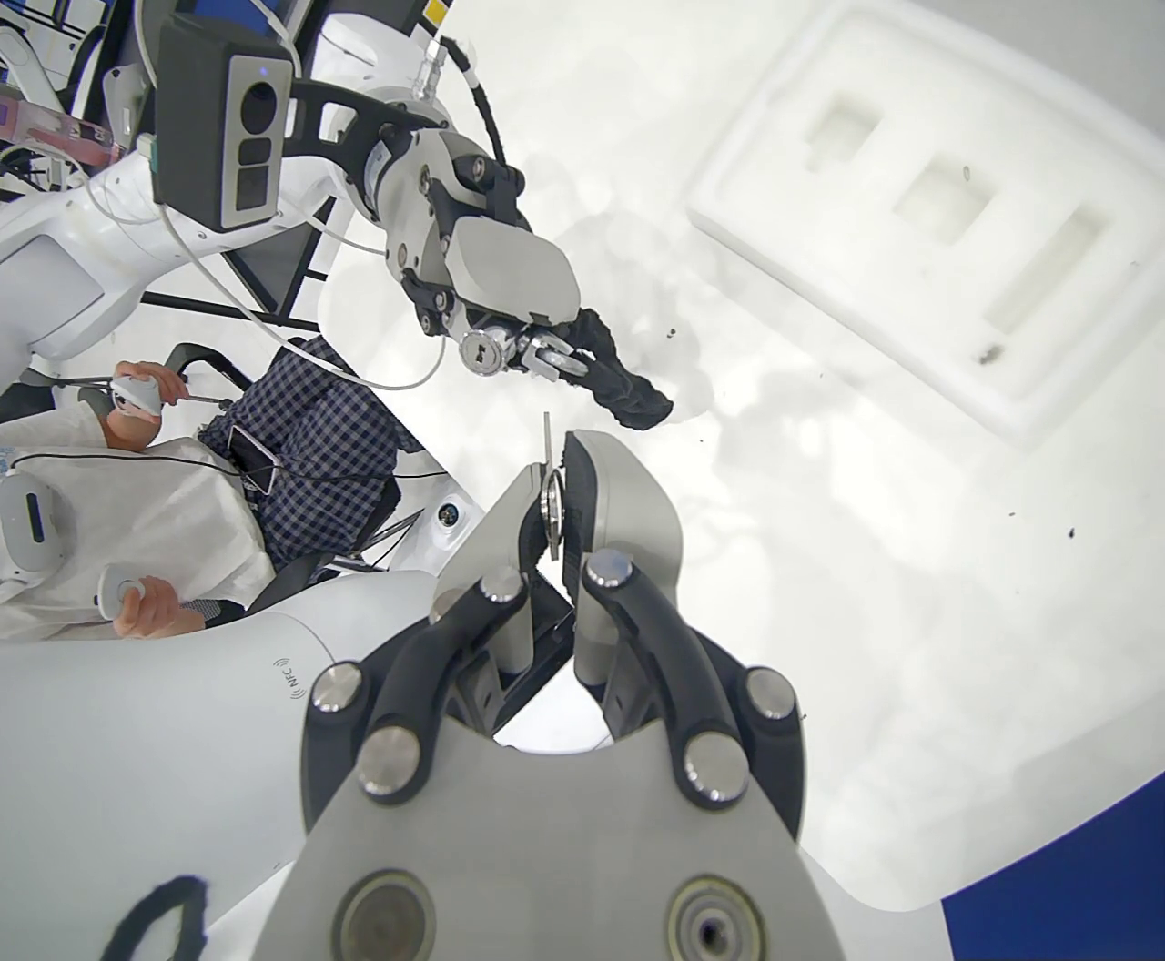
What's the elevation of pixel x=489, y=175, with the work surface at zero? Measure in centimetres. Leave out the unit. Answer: 26.7
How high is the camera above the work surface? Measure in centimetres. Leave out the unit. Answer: 42.1
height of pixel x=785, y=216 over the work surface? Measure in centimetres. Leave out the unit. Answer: 3.1
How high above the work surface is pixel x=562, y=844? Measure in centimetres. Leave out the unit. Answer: 38.1
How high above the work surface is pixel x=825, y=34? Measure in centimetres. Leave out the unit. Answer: 3.6
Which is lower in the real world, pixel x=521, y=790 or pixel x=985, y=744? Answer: pixel x=985, y=744
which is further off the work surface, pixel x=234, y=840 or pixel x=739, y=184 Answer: pixel x=234, y=840
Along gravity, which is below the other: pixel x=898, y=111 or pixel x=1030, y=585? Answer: pixel x=1030, y=585
